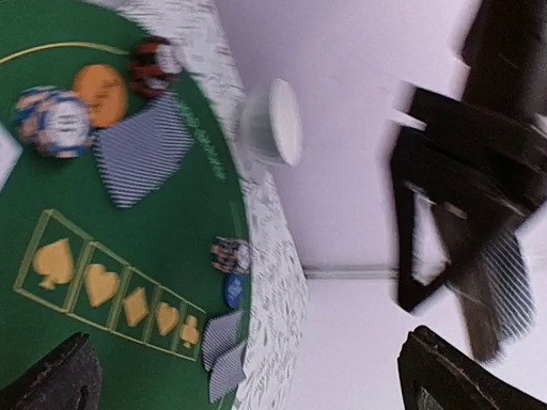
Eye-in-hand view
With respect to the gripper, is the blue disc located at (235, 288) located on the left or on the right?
The answer is left.
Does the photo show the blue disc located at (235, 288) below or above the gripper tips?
The blue disc located at (235, 288) appears above the gripper tips in the photo.
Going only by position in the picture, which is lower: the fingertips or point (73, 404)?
In the picture, point (73, 404) appears lower than the fingertips.
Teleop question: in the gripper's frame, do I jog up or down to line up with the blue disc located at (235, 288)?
Shift down.
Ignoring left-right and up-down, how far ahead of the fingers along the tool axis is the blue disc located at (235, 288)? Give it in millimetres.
Approximately 238 mm.
